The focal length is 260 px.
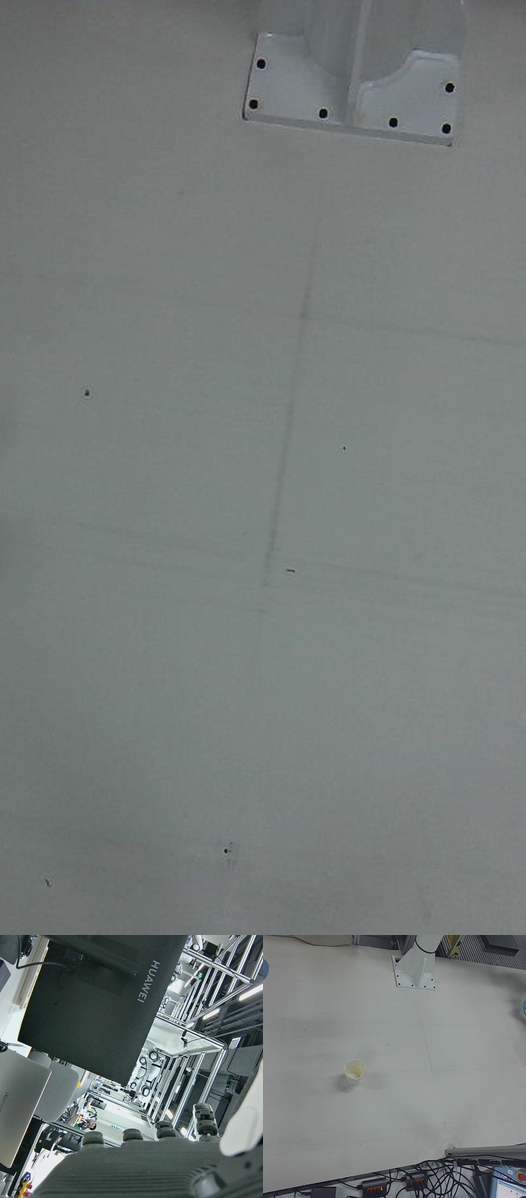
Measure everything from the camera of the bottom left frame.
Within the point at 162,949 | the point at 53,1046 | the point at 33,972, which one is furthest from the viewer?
the point at 33,972

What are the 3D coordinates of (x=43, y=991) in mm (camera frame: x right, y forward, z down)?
(-223, 668, -191)

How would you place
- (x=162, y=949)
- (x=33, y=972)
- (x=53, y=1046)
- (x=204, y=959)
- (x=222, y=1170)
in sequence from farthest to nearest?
(x=204, y=959), (x=33, y=972), (x=53, y=1046), (x=162, y=949), (x=222, y=1170)

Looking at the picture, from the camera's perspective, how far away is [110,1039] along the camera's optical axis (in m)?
0.658

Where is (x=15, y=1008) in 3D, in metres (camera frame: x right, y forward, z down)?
(-0.381, 0.864, -0.191)

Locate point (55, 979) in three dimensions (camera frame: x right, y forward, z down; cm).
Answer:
(-19.2, 66.2, -22.0)

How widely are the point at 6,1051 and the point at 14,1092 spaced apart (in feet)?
0.433

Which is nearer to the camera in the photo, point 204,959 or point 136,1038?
point 136,1038

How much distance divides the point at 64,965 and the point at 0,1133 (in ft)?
1.710

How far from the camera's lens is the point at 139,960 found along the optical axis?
0.638m

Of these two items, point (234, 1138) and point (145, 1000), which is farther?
point (145, 1000)

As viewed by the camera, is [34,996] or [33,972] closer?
[34,996]

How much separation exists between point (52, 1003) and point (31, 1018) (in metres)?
0.068

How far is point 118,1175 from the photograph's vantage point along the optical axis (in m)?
0.085

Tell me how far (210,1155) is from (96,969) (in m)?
0.633

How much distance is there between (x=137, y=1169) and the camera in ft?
0.286

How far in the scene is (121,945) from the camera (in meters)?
0.640

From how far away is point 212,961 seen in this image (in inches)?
87.37

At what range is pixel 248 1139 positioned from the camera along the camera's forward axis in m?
0.081

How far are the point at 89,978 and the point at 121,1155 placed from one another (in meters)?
0.619

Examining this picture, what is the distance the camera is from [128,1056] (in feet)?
2.156

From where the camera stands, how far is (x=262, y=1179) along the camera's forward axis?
0.069 m
